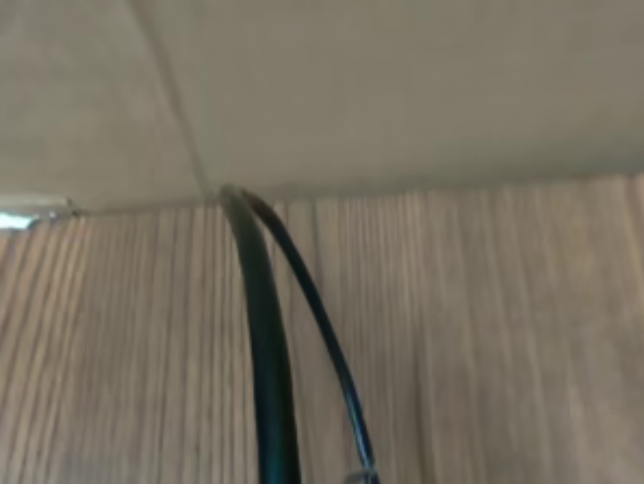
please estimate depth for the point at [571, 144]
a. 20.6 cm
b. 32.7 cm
b. 32.7 cm
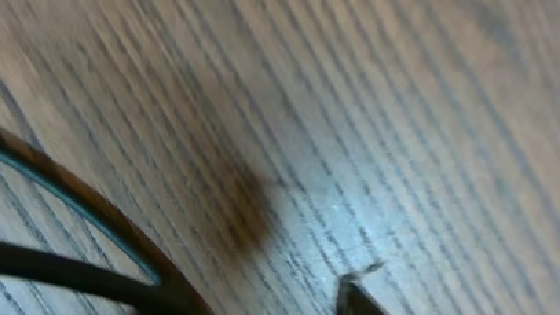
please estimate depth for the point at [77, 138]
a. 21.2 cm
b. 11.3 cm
b. 11.3 cm
